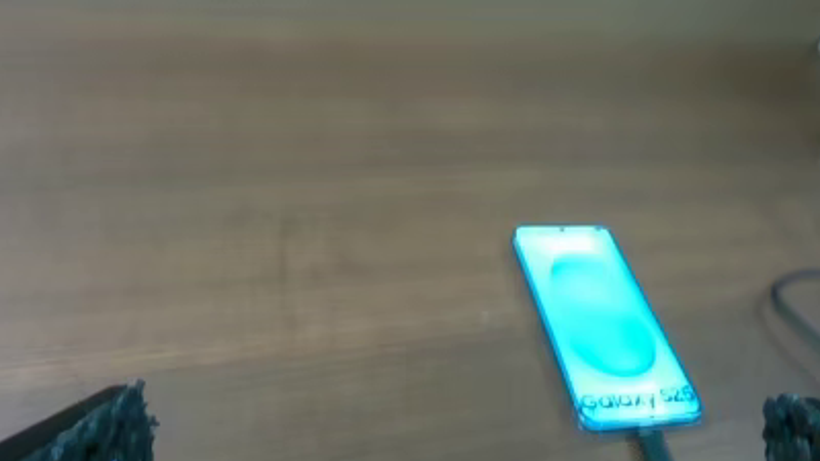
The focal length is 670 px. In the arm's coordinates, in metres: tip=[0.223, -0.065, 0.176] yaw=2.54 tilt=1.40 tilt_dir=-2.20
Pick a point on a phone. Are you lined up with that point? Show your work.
Phone: pixel (624, 373)
Spot straight below the gripper: below the image
Gap right in the image ≈ 0.118 m
Gap up in the image ≈ 0.172 m
Image right, in the arm's axes = (cos(yaw), sin(yaw)) = (cos(2.54), sin(2.54)) = (-0.824, 0.566)
Image up, in the arm's axes = (-sin(yaw), cos(yaw)) = (-0.566, -0.824)
Move = gap right * image right + gap up * image up = 0.118 * (-0.824, 0.566) + 0.172 * (-0.566, -0.824) = (-0.195, -0.075) m
Goal = tip + move = (0.223, -0.065) + (-0.195, -0.075) = (0.028, -0.140) m
Length of the move = sqrt((-0.195)^2 + (-0.075)^2) = 0.209 m
Lined up (within 0.02 m)? 0.209 >= 0.02, so no
